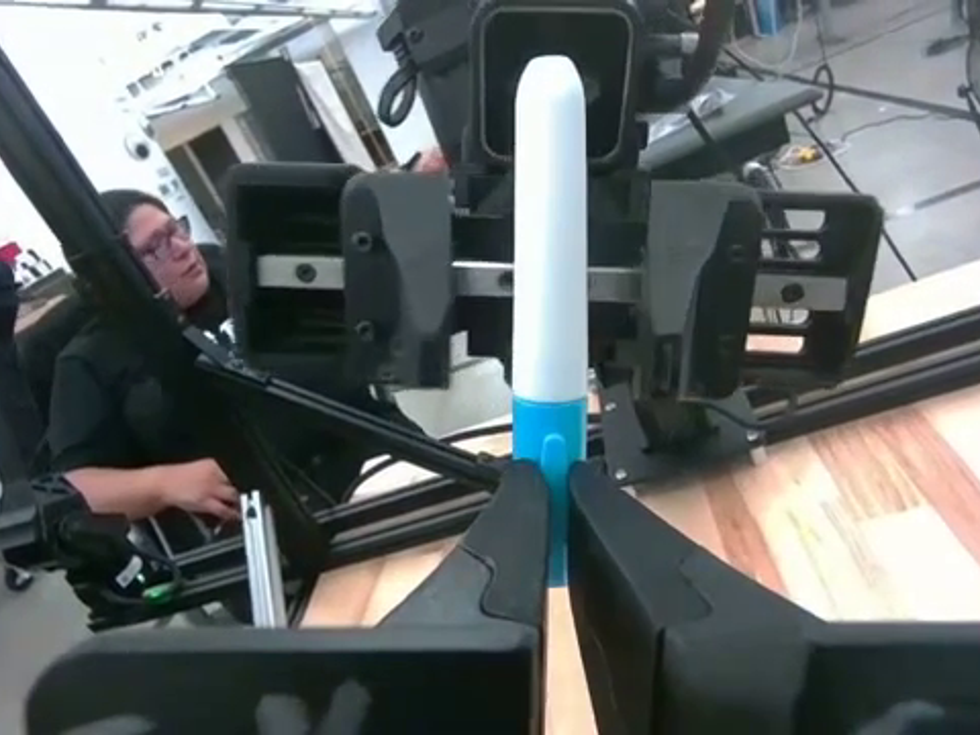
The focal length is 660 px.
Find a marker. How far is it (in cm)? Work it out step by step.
Position in the image: (550, 344)
Edges: (513, 320), (586, 320)
Size in the image = 586 - 513 = 73 px
Actual size ≈ 1.2 cm
Distance = focal length * actual size / size in the image = 660 * 1.2 / 73 = 10.8 cm
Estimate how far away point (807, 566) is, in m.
0.418
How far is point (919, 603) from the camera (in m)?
0.368
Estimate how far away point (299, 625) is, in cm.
57.7
